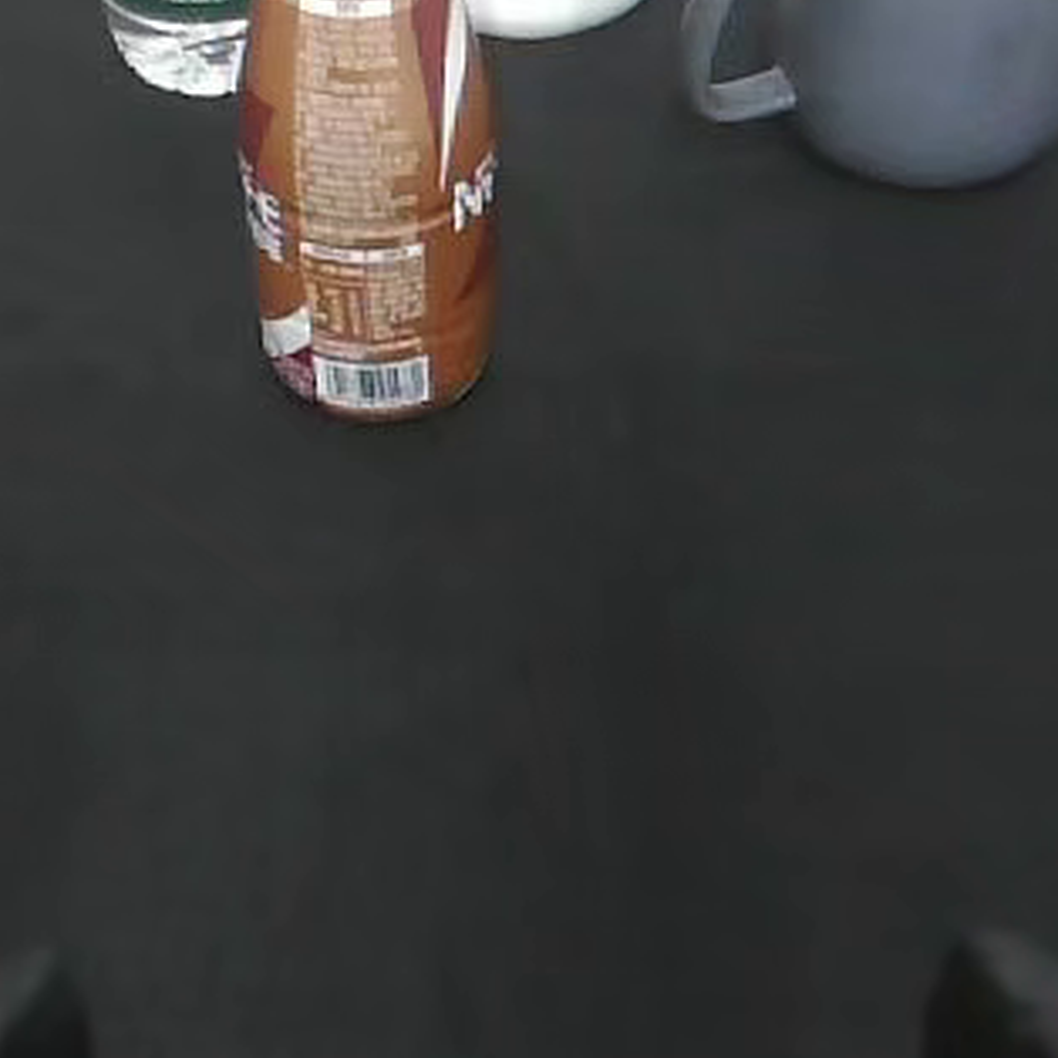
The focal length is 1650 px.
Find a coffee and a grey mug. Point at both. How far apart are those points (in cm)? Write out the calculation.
Coffee: pixel (365, 197), depth ≈ 31.4 cm
Grey mug: pixel (908, 62), depth ≈ 38.8 cm
Offset in the image plane ≈ 13.1 cm
Depth offset = 38.8 - 31.4 = 7.4 cm
Straight-line distance = √(offset in the image plane² + depth offset²) = √(13.1² + 7.4²) = 15.0 cm
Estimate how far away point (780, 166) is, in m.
0.408
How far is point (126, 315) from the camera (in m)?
0.372
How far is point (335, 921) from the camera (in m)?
0.274
